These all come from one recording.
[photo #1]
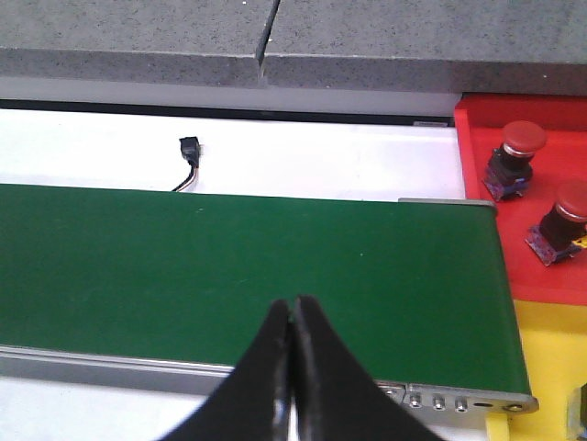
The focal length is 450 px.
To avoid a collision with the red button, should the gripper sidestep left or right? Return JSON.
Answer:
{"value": "left"}
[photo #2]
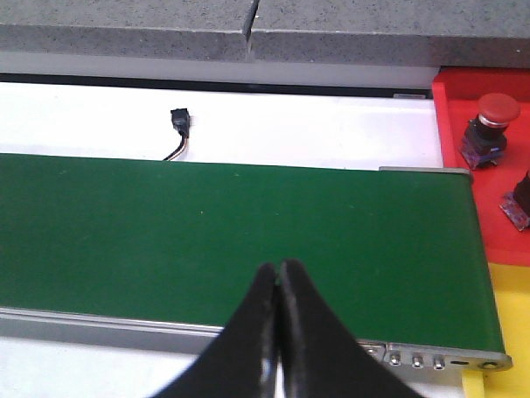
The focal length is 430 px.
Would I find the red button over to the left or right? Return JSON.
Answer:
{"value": "right"}
